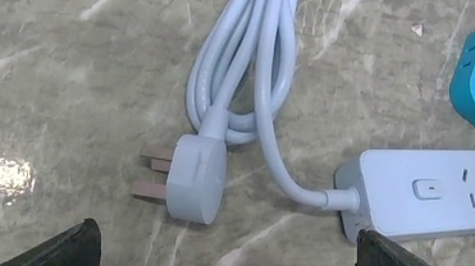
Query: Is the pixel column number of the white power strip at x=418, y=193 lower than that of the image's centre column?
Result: no
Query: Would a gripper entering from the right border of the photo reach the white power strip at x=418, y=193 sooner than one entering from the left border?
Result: yes
